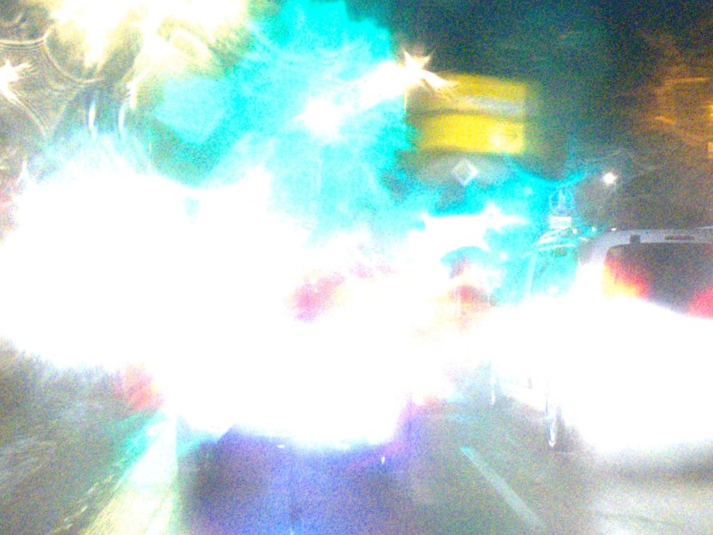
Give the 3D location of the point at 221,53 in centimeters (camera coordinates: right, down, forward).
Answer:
(-846, -1275, 7359)

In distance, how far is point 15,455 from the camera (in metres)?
8.04

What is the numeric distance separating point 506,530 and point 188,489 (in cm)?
218

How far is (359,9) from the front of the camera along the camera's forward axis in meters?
32.4

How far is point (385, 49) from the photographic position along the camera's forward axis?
3254cm

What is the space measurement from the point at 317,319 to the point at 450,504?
1.46 m

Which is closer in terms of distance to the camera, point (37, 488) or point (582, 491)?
point (37, 488)

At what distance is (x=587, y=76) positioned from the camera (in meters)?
32.4

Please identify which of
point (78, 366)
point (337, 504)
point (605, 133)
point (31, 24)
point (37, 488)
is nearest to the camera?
point (31, 24)

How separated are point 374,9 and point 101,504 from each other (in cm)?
2646

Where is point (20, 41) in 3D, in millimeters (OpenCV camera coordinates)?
(-1808, -1162, 6326)

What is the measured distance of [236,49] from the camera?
73.5m

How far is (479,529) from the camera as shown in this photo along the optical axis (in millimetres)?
6886

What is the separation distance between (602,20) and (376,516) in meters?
26.4

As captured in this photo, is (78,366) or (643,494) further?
(78,366)

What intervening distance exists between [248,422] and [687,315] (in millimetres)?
3455

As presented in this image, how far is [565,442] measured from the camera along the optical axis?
29.2 feet

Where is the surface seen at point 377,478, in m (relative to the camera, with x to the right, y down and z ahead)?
(0.14, 1.35, 7.92)

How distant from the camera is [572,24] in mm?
32347

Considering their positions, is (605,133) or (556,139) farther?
(556,139)

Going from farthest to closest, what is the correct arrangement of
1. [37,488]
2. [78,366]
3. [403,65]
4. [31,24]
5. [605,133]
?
1. [403,65]
2. [605,133]
3. [78,366]
4. [37,488]
5. [31,24]

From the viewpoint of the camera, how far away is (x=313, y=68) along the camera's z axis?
1283 inches

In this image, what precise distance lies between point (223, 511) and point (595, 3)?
87.6ft
